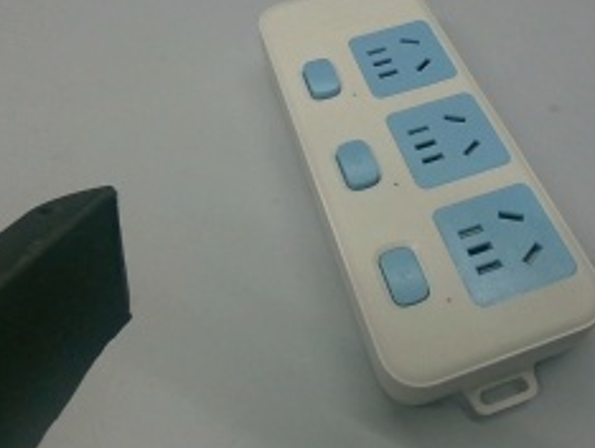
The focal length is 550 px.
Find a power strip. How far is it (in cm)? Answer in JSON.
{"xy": [471, 278], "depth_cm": 16.5}
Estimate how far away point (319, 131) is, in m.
0.200
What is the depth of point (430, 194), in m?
0.182
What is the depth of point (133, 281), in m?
0.202
